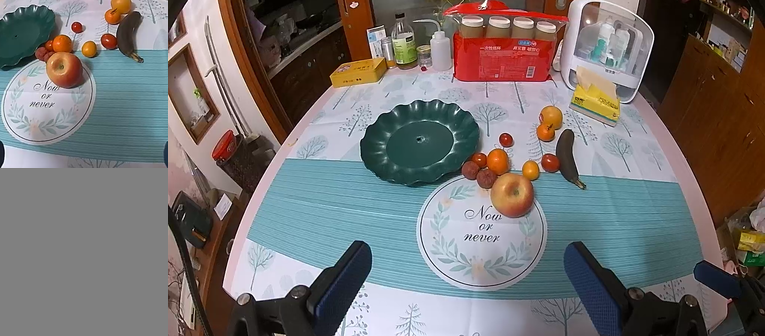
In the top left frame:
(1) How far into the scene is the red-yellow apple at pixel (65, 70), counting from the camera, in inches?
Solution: ~13.4 in
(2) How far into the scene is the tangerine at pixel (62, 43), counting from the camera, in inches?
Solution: ~15.5 in
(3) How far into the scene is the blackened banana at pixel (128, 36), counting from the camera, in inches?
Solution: ~15.1 in
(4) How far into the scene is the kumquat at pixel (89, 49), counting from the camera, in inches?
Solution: ~15.3 in
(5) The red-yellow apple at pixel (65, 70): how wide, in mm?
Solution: ~69 mm
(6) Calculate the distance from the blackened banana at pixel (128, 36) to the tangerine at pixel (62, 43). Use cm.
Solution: ~14.1 cm
